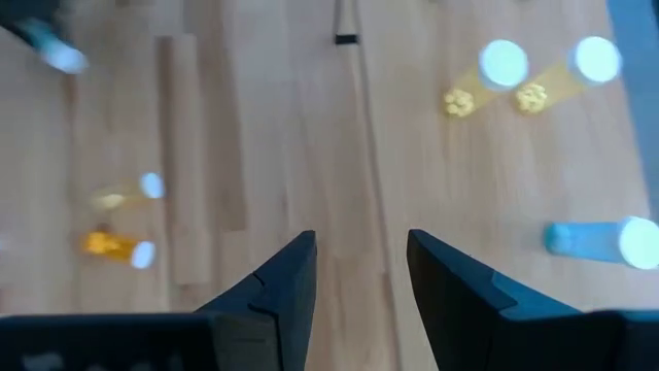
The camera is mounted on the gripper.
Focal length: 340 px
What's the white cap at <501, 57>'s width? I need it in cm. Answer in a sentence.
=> Side to side, the width of the white cap at <501, 57> is about 2.7 centimetres.
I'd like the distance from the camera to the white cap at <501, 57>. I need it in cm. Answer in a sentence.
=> The z-distance from the camera to the white cap at <501, 57> is 17.9 centimetres.
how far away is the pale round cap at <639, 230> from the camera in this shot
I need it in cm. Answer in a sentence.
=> The pale round cap at <639, 230> appears at a camera distance of 17.2 centimetres.
